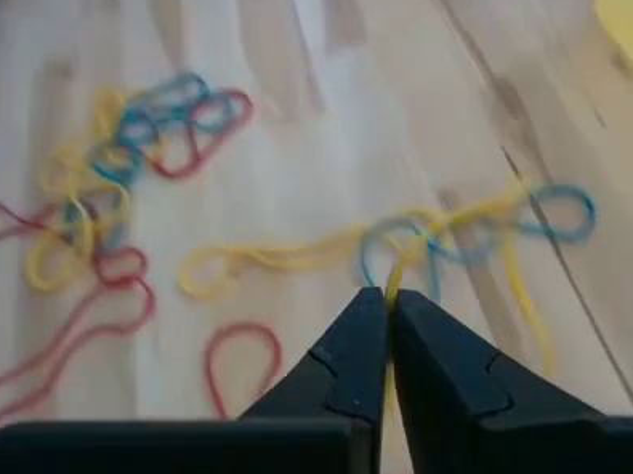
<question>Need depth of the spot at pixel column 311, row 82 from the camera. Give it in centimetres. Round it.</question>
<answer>~34 centimetres.</answer>
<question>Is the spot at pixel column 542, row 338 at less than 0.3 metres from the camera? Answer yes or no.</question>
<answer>Yes.</answer>
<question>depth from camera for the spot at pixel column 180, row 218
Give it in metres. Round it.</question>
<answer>~0.32 metres.</answer>
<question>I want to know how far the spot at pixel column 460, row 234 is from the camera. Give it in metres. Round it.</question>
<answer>~0.27 metres.</answer>
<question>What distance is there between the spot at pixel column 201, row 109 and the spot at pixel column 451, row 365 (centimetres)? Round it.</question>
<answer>~32 centimetres.</answer>
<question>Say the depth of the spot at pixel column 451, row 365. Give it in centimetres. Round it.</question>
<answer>~7 centimetres.</answer>
